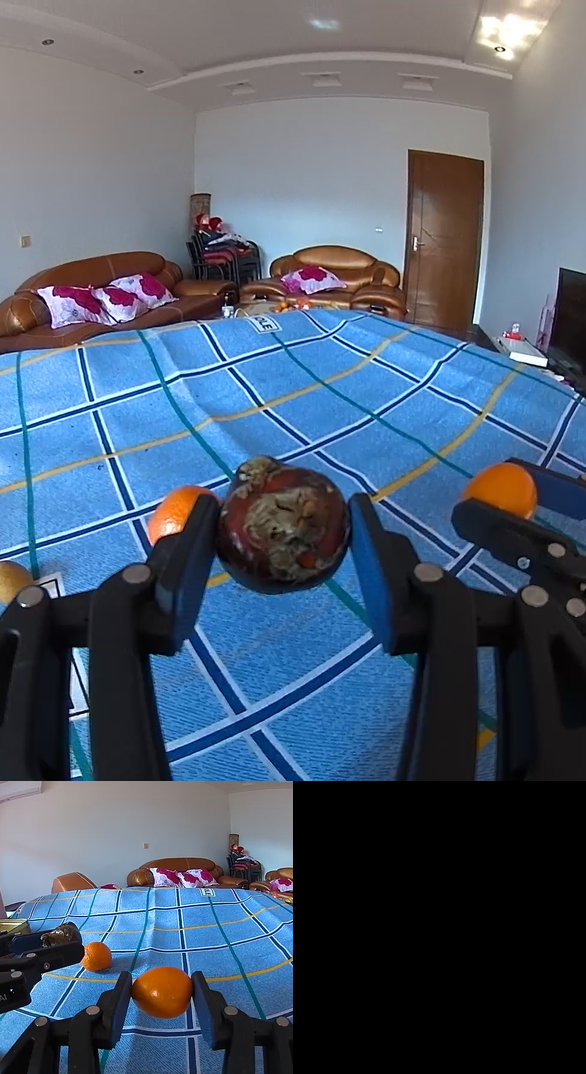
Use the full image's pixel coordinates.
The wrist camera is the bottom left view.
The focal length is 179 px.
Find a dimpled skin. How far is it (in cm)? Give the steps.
Pixel: (96, 957)
Endpoints: (96, 941), (96, 972)
Apparent size = 972 - 941 = 31 px
Physical size ~ 4.3 cm
Distance from the camera = focal length * physical size / apparent size = 179 * 4.3 / 31 = 24.8 cm
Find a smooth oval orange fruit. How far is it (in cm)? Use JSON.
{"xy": [161, 992], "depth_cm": 10.0}
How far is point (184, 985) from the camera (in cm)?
10.4
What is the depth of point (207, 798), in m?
3.17
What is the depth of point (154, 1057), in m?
0.12
